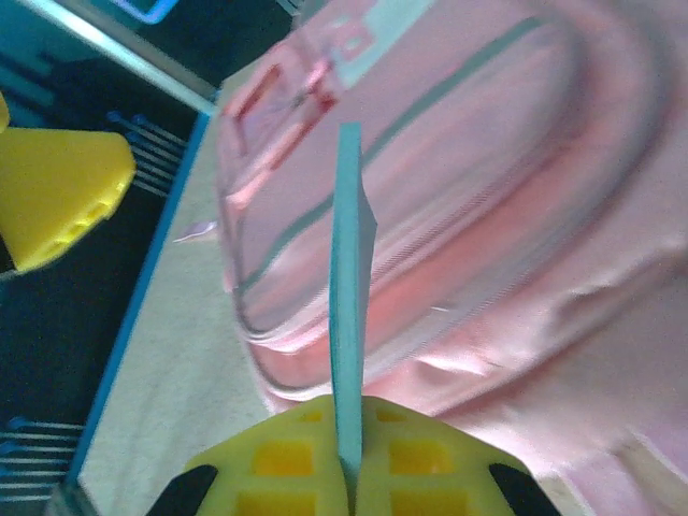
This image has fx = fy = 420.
**i need the depth for the spot at (525, 260)
In m, please.**
0.159

**how far the spot at (663, 138) from the spot at (270, 275)
In m, please.**
0.188

**Which is the more distant of the spot at (266, 180) and the spot at (141, 47)?**
spot at (141, 47)

**is the spot at (251, 452) more distant from the lens than the spot at (663, 138)
(Y/N)**
N.

**What distance separates the spot at (375, 339) from the camera, in m?**
0.190

**camera to the spot at (270, 275) distance pls
In m, please.**
0.240

**Please determine how far apart the spot at (266, 180) and the spot at (141, 47) are. In m, please.**
0.603

